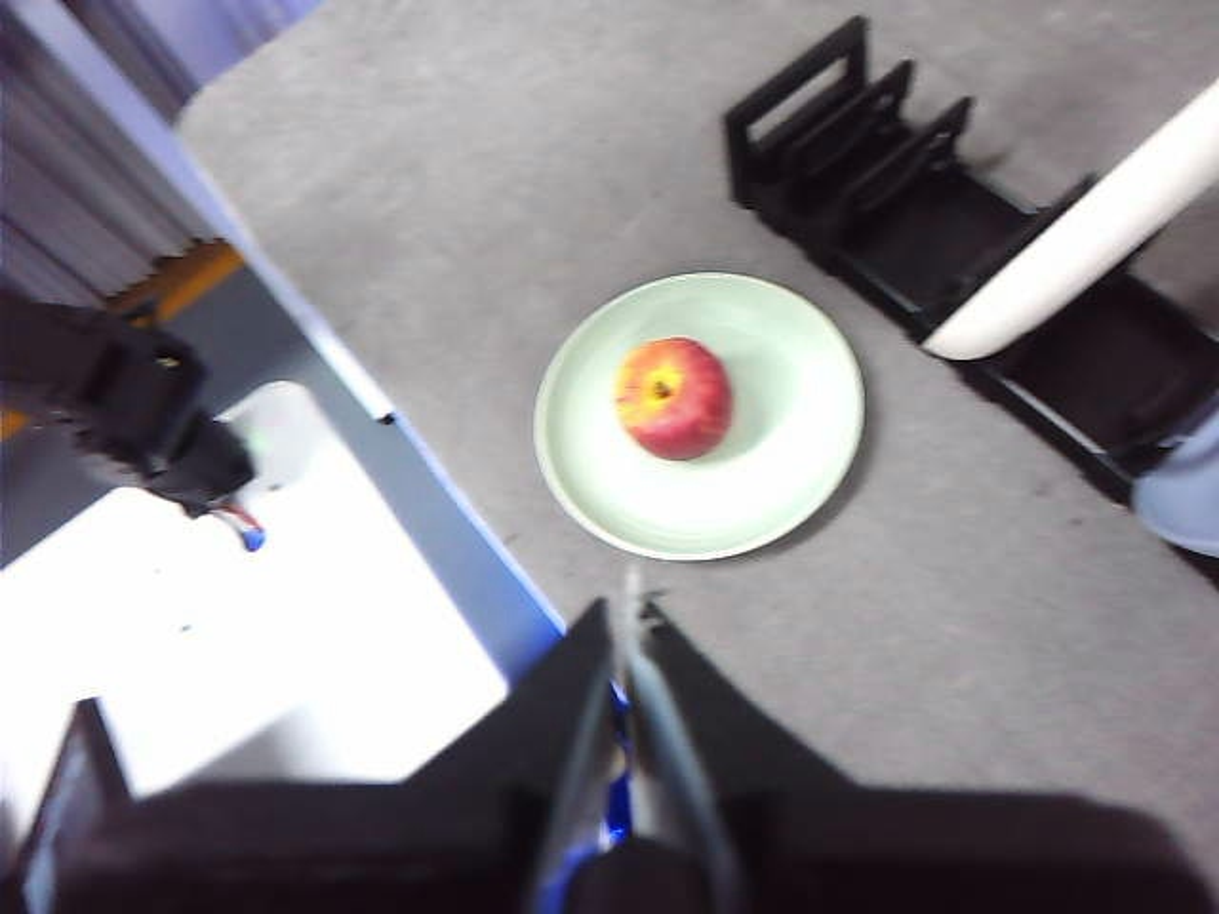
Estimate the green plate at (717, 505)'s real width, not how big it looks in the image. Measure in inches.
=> Close to 7.9 in.
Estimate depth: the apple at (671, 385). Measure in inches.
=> Roughly 19.4 in from the viewpoint.
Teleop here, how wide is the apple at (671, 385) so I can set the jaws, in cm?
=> About 6.8 cm.
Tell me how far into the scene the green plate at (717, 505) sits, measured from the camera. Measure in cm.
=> Approximately 51.9 cm.
